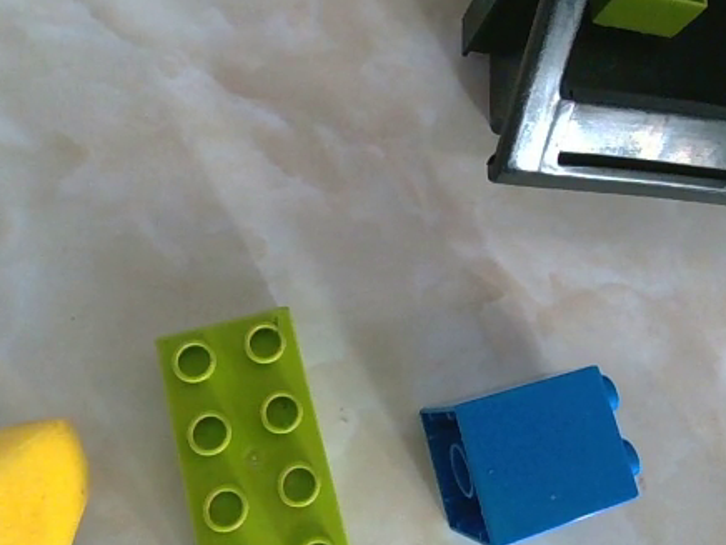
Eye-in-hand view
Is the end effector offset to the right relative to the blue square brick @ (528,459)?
no
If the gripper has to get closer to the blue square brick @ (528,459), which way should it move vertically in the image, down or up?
down
